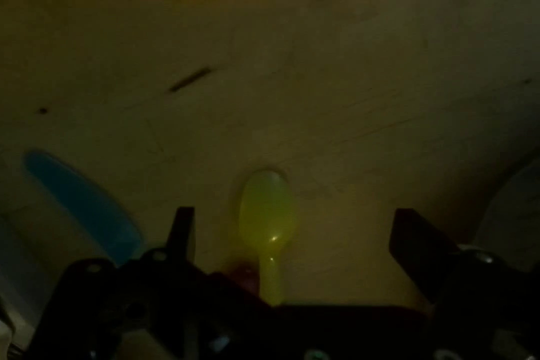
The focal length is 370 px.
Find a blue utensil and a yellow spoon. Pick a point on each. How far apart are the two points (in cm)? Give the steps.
Blue utensil: at (82, 202), depth ≈ 19.1 cm
Yellow spoon: at (267, 215), depth ≈ 20.2 cm
Gap in the image plane ≈ 9.8 cm
Depth gap = 20.2 − 19.1 = 1.1 cm
Straight-line distance = √(gap in the image plane² + depth gap²) = √(9.8² + 1.1²) = 9.9 cm
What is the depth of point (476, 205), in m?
0.22
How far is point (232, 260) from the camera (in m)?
0.22
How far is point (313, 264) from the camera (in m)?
0.23
